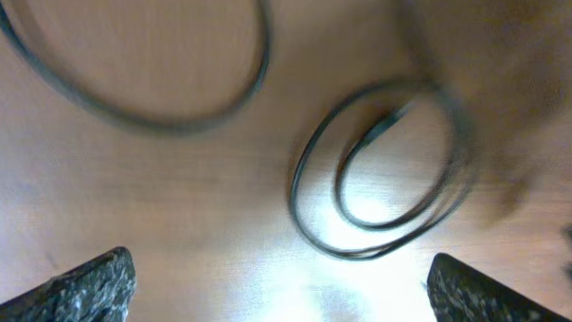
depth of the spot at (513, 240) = 41.7cm.
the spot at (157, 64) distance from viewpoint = 21.9cm.
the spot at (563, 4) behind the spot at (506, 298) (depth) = 25.5cm.
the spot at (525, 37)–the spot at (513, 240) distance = 26.6cm.
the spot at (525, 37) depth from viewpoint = 32.0cm.
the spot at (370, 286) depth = 35.4cm.
